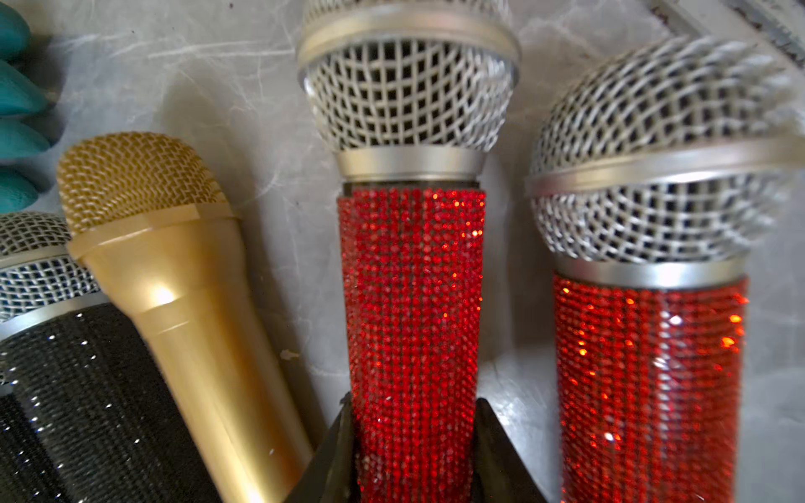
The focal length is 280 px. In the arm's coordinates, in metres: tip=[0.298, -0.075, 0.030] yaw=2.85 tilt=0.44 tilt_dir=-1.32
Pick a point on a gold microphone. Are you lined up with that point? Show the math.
Gold microphone: at (183, 283)
Where the gripper would land: (410, 413)
Offset right in the image ~ -0.075 m
Offset up in the image ~ 0.041 m
Image right, in the arm's axes = (cos(yaw), sin(yaw)) = (cos(2.85), sin(2.85)) = (-0.958, 0.287)
Image up, in the arm's axes = (-sin(yaw), cos(yaw)) = (-0.287, -0.958)
Move = offset right * image right + offset up * image up = -0.075 * (-0.958, 0.287) + 0.041 * (-0.287, -0.958) = (0.060, -0.061) m
New position = tip + move = (0.298, -0.075) + (0.060, -0.061) = (0.358, -0.136) m
Length of the move = sqrt(0.060**2 + (-0.061)**2) = 0.086 m
Lined up (within 0.02 m)? 0.086 >= 0.02, so no
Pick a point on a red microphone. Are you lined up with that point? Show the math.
Red microphone: at (413, 283)
Where the gripper would land: (410, 413)
Offset right in the image ~ 0.007 m
Offset up in the image ~ 0.047 m
Image right, in the arm's axes = (cos(yaw), sin(yaw)) = (cos(2.85), sin(2.85)) = (-0.958, 0.287)
Image up, in the arm's axes = (-sin(yaw), cos(yaw)) = (-0.287, -0.958)
Move = offset right * image right + offset up * image up = 0.007 * (-0.958, 0.287) + 0.047 * (-0.287, -0.958) = (-0.020, -0.043) m
New position = tip + move = (0.298, -0.075) + (-0.020, -0.043) = (0.278, -0.118) m
Length of the move = sqrt((-0.020)**2 + (-0.043)**2) = 0.047 m
Lined up (within 0.02 m)? 0.047 >= 0.02, so no
